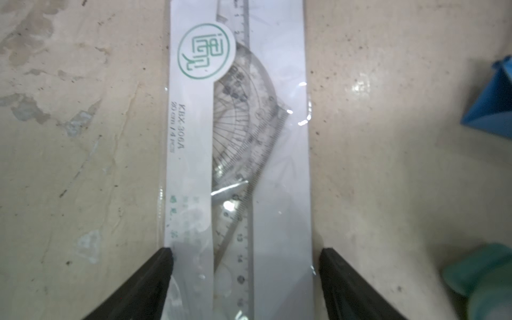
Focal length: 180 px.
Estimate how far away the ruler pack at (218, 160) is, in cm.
9.3
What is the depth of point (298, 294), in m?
0.08
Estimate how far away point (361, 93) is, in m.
0.09
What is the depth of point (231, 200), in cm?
8.9
